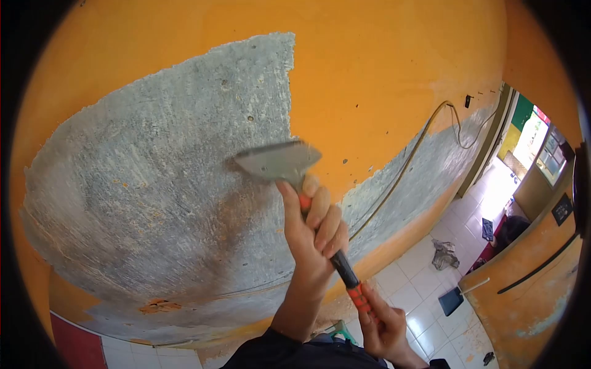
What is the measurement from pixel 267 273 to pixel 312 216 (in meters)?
0.367

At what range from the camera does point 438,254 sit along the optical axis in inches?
66.47

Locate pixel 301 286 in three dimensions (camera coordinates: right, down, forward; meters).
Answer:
(0.004, 0.132, 0.239)

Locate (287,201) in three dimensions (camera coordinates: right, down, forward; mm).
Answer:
(-12, 12, 211)

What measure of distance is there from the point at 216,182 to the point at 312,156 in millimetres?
127

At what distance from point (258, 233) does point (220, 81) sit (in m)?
0.268

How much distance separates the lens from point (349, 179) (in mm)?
356

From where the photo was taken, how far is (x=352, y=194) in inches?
15.89

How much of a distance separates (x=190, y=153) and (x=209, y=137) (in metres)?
0.029

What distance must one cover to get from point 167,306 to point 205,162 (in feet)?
1.586

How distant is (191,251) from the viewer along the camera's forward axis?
0.286m

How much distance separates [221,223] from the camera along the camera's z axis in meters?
0.279

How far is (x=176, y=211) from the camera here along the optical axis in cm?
22.1

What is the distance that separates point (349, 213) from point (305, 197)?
0.271m

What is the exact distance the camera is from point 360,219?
0.520m

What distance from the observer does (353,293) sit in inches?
8.20

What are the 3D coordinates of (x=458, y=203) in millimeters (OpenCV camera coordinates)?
(2409, 197, 2101)

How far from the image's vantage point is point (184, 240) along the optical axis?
10.34 inches
